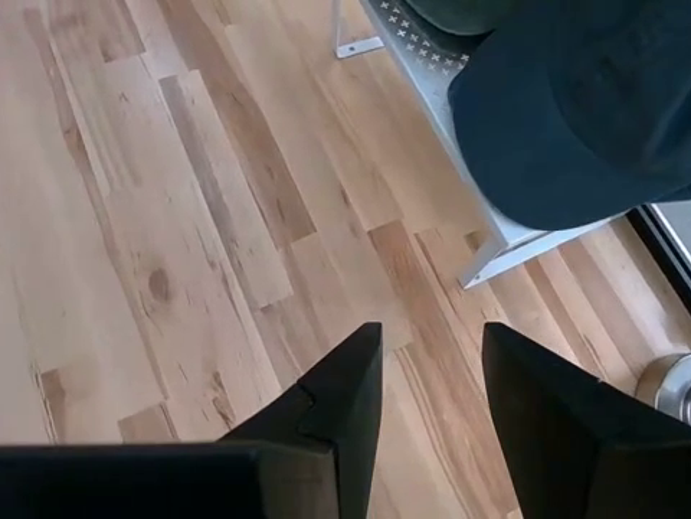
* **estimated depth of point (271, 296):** 0.446 m.
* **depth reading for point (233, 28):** 0.549 m.
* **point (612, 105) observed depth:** 0.260 m.
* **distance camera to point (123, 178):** 0.481 m.
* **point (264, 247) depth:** 0.462 m.
